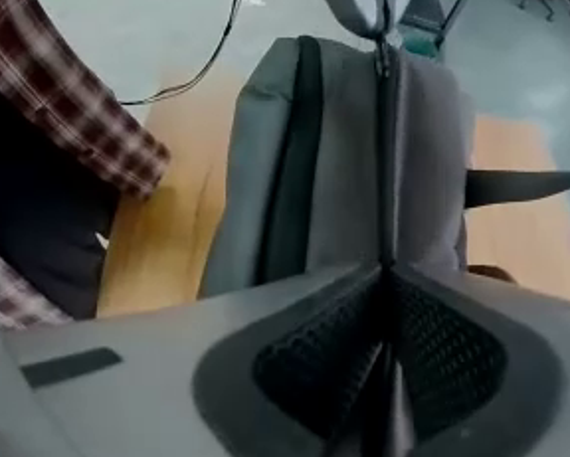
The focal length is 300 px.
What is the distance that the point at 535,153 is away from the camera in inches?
24.15

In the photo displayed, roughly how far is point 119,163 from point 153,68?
4.670 feet

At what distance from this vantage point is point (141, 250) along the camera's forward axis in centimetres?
53.6

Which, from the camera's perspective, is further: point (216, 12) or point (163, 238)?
point (216, 12)

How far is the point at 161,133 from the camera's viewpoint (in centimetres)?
58.9

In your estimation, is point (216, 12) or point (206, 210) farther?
point (216, 12)

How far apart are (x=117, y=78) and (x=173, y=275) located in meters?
1.523

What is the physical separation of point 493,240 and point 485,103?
1328 millimetres

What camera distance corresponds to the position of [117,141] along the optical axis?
42.6cm

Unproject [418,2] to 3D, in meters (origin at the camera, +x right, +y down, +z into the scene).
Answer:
(0.746, -1.344, 1.322)

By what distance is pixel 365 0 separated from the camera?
0.121 meters

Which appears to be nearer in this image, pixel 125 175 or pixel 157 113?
pixel 125 175

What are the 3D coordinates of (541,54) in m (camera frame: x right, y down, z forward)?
(2.026, -1.298, 1.511)

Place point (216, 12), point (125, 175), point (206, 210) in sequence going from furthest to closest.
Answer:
point (216, 12) → point (206, 210) → point (125, 175)

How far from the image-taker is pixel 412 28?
1339 mm

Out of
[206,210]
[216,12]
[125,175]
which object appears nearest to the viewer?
[125,175]

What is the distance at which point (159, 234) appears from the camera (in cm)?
54.4

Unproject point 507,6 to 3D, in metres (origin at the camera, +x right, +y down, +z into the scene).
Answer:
(1.894, -1.880, 1.615)

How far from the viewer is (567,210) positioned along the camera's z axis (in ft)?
1.878

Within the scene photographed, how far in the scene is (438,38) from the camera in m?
1.335

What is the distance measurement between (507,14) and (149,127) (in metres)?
2.812

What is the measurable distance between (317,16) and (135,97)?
1.257 m

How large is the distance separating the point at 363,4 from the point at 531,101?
2132 millimetres
